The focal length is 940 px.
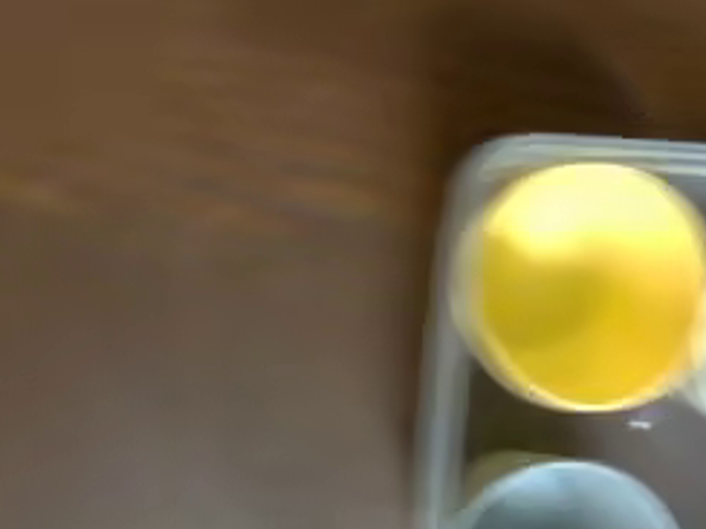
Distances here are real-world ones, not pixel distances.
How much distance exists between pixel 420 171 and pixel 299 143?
4.9cm

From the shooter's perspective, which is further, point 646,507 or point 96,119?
point 96,119

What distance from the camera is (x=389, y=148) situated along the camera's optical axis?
0.370 meters

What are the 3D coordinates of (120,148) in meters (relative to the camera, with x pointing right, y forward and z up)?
(-0.090, 0.363, 0.044)

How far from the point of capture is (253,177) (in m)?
0.366

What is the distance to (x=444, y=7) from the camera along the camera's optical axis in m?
0.372

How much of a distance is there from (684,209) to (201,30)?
192 millimetres

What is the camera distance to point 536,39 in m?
0.374

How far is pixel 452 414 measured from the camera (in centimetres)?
36.4

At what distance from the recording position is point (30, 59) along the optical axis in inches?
14.24

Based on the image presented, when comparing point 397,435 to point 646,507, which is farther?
point 397,435

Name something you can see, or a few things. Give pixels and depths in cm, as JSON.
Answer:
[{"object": "yellow cup", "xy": [583, 281], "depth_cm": 29.8}]

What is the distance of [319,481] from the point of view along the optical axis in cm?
36.6

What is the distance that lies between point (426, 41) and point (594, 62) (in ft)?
0.221

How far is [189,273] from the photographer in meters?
0.364

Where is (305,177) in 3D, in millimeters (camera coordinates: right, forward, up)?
(-19, 368, 34)

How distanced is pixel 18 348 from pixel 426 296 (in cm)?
15.9

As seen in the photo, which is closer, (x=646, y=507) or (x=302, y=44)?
(x=646, y=507)
